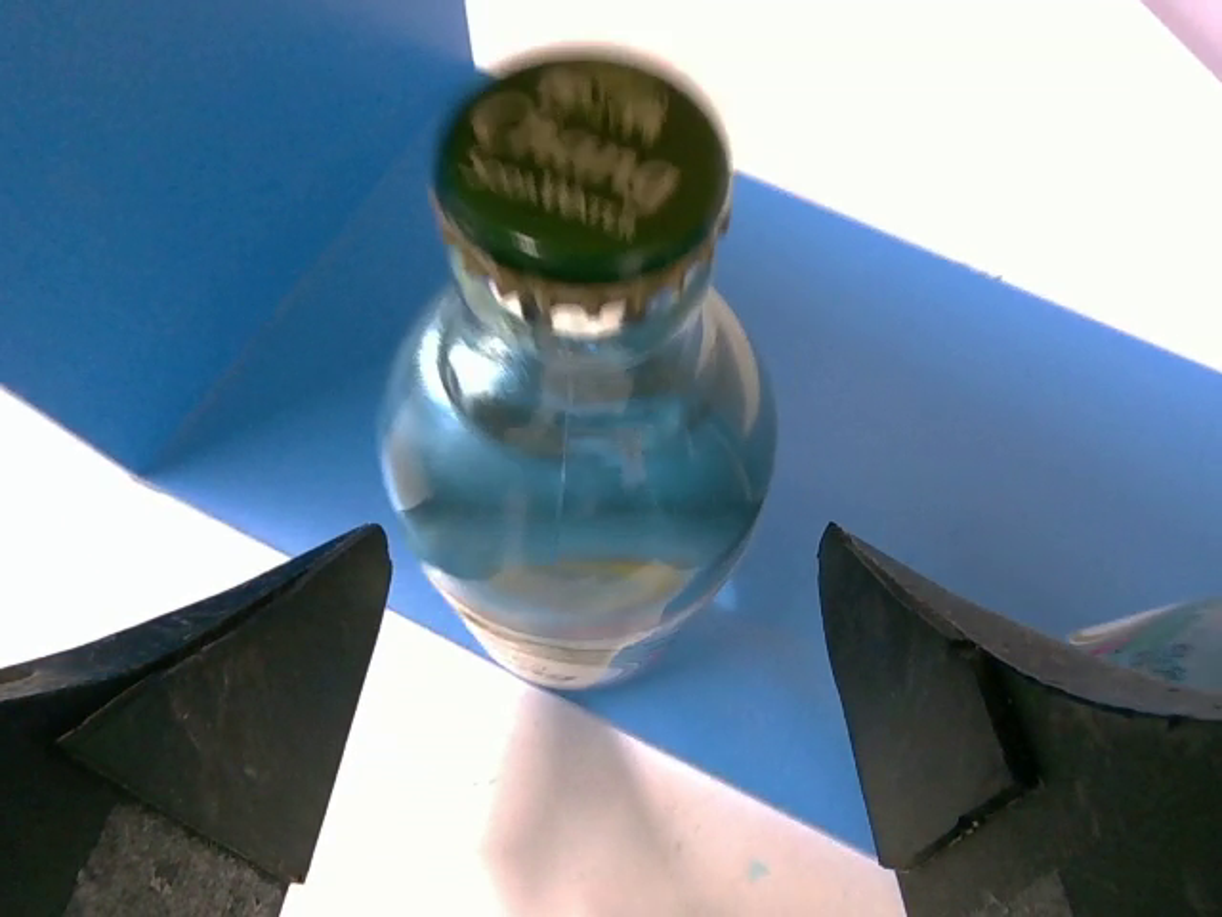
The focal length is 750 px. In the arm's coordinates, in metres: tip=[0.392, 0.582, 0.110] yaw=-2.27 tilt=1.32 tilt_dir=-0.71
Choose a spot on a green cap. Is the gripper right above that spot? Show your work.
Green cap: at (583, 170)
Spot straight below the gripper: (600, 548)
Gap right in the picture ≈ -0.003 m
Gap up in the picture ≈ 0.001 m
Picture right, in the arm's axes = (cos(yaw), sin(yaw)) = (cos(-2.27), sin(-2.27)) = (-0.644, -0.765)
Picture up, in the arm's axes = (-sin(yaw), cos(yaw)) = (0.765, -0.644)
Move = gap right · picture right + gap up · picture up = -0.003 · (-0.644, -0.765) + 0.001 · (0.765, -0.644) = (0.003, 0.002) m
Target = tip + move = (0.392, 0.582) + (0.003, 0.002) = (0.395, 0.584) m
Length of the move = √(0.003² + 0.002²) = 0.004 m
Lined up (within 0.02 m)? 0.004 < 0.02, so yes
